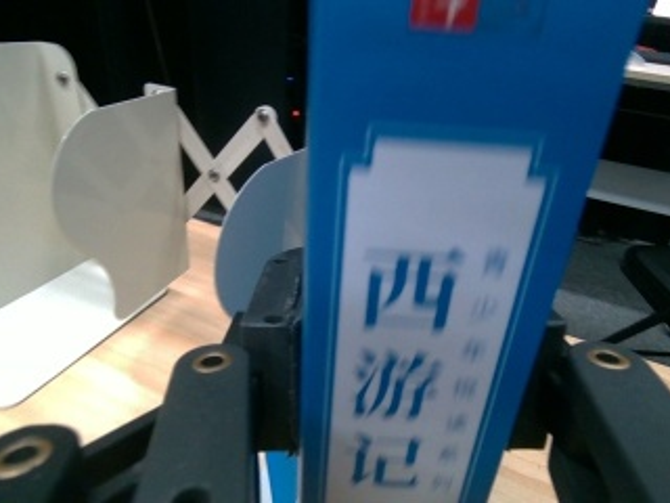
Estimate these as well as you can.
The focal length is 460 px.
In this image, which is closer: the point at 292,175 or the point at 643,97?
point at 292,175
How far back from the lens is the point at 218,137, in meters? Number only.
1.56
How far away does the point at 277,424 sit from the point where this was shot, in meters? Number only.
0.08
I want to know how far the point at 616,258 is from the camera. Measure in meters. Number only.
1.75
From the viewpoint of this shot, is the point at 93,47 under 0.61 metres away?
no
